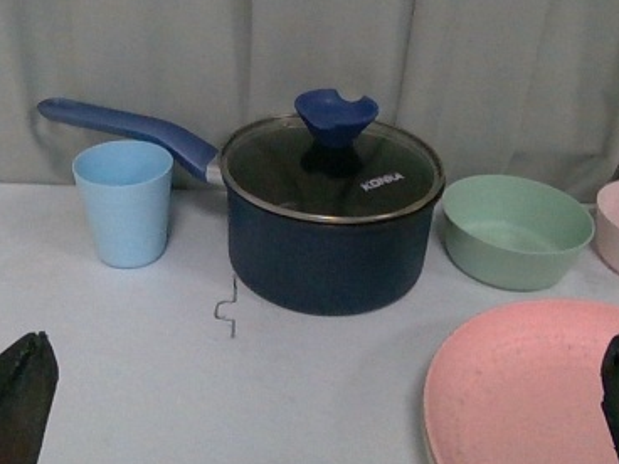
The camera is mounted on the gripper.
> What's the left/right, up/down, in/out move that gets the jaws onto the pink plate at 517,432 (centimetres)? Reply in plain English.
Estimate: 14.9 cm right, 25.1 cm down and 19.7 cm forward.
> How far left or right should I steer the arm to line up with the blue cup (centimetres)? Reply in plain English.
Looks like 9.7 cm left.
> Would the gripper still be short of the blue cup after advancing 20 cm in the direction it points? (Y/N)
Y.
